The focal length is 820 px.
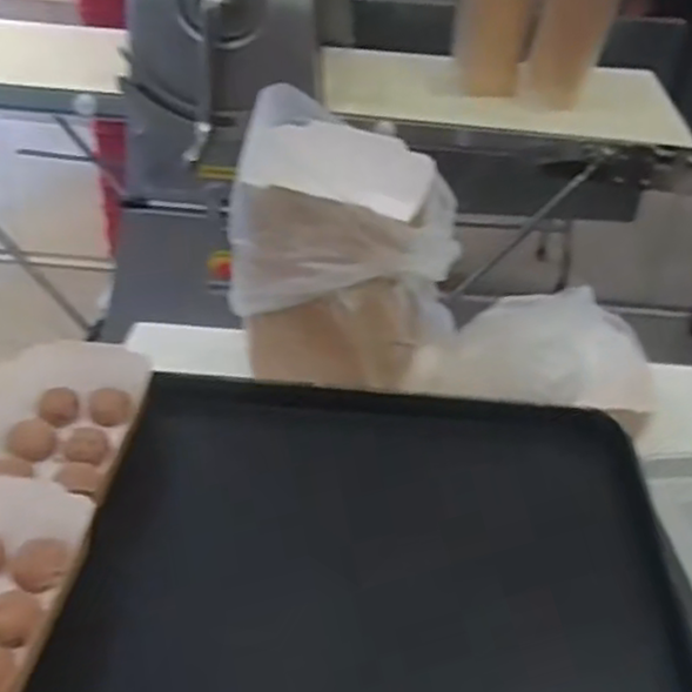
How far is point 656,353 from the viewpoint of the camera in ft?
9.116

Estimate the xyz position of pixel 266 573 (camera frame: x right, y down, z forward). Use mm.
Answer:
(-57, 163, 599)

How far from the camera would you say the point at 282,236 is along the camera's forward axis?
805mm

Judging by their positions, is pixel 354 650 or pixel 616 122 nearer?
pixel 354 650

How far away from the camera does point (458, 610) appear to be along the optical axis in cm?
56.3

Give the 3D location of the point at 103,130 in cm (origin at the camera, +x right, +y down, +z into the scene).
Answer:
(-72.6, -64.7, 251.0)

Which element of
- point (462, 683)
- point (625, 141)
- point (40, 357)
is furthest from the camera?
point (625, 141)

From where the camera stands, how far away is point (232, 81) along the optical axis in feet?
5.212

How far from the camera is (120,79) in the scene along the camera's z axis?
1.631m

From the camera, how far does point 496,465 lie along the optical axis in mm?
583

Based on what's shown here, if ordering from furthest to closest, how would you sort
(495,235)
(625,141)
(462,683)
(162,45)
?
(495,235) → (625,141) → (162,45) → (462,683)

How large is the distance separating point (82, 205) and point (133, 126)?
3.032 feet

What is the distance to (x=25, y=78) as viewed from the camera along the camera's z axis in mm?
1734

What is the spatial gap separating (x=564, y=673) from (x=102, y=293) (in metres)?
1.674

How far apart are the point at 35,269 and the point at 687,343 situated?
6.552ft

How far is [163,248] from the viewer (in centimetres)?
182.7

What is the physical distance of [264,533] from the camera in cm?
61.4

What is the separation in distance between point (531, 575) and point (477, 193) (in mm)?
1763

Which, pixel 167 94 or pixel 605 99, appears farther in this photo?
pixel 605 99

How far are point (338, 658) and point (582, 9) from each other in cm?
153.3

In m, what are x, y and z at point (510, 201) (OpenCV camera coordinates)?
(0.438, -0.385, 2.169)

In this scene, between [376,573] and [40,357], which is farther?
[40,357]

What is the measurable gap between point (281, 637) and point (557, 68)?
1547mm
